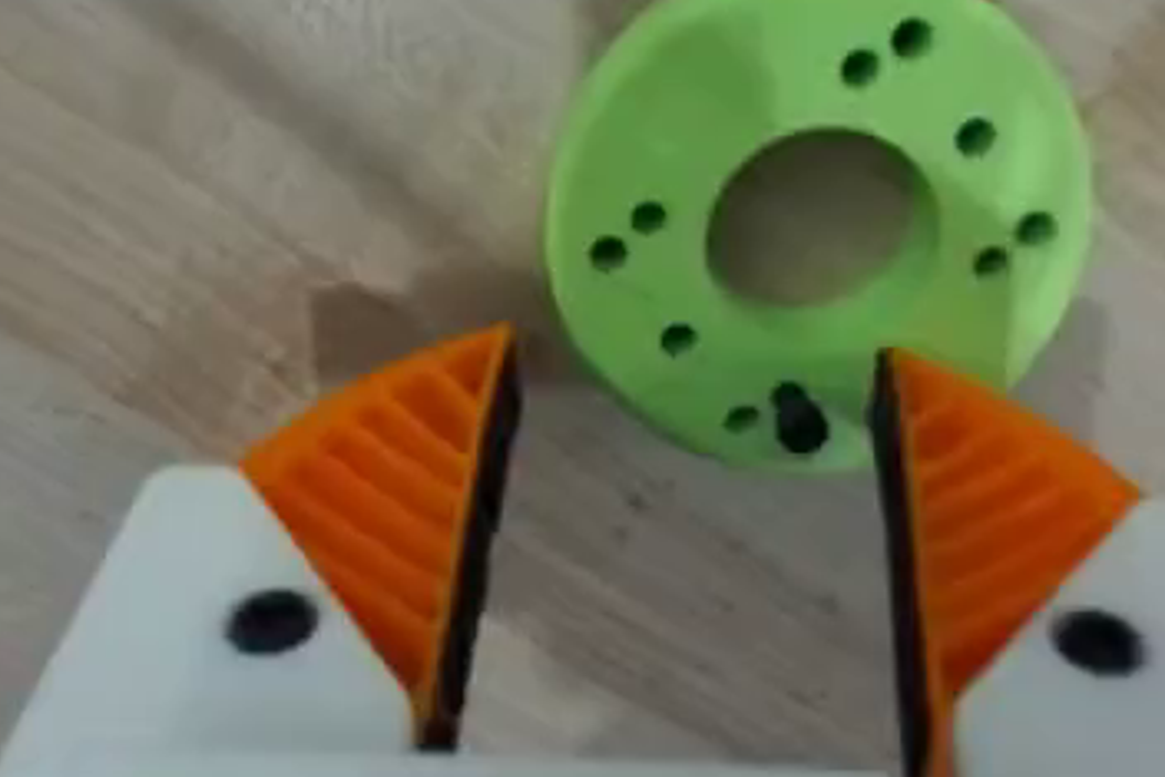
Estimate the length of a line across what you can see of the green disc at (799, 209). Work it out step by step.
True span ~ 8.9 cm
Endpoints: (572, 331), (1053, 73)
Apparent span = sqrt((1053 - 572)**2 + (331 - 73)**2) = 546 px
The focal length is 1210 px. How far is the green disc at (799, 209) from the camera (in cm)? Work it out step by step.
Distance from the camera = focal length * true span / apparent span = 1210 * 8.9 / 546 = 19.7 cm
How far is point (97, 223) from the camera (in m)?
0.21
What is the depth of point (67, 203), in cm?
20.6
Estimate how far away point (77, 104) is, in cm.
19.9
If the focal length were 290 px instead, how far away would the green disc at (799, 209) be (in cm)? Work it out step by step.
Distance from the camera = focal length * true span / apparent span = 290 * 8.9 / 546 = 4.7 cm
